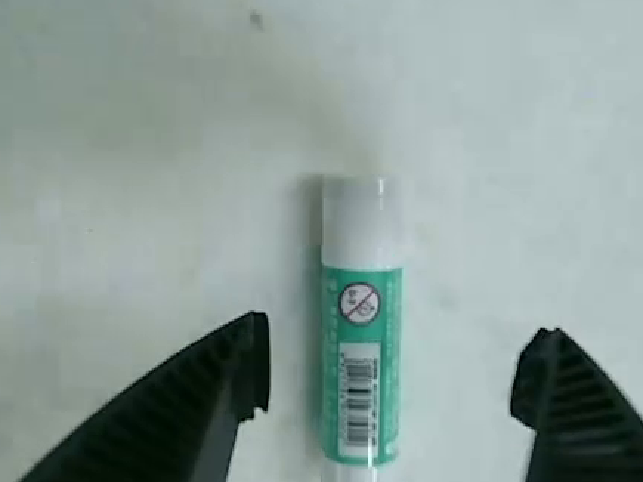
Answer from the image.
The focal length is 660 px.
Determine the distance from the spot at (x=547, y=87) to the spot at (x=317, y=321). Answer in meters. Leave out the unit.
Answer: 0.089
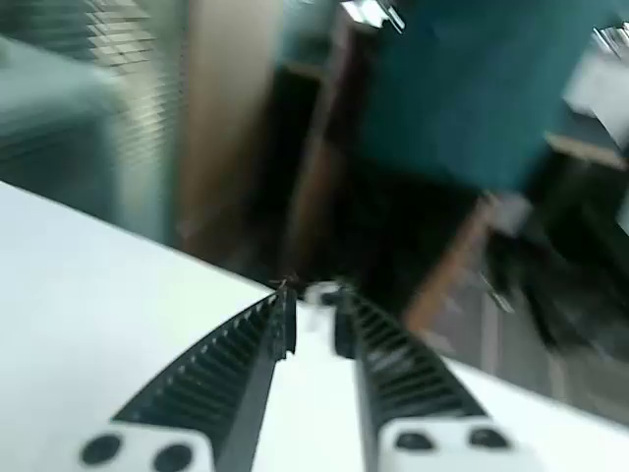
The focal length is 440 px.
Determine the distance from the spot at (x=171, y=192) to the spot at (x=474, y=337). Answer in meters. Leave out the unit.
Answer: 1.237
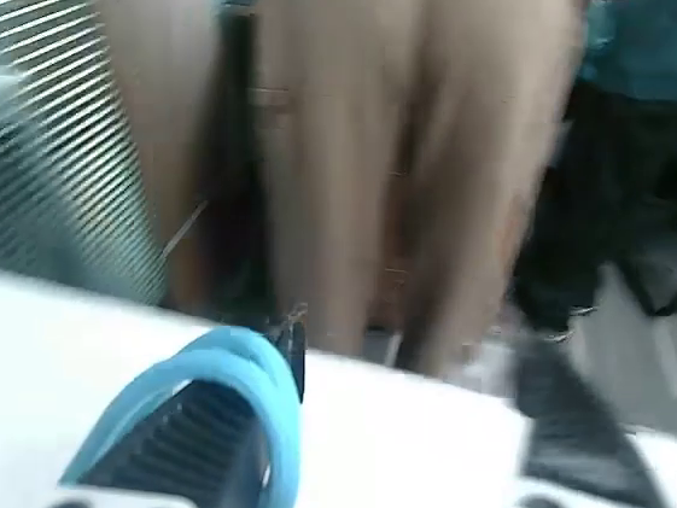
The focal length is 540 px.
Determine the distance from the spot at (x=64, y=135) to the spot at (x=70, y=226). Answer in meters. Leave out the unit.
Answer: 0.184
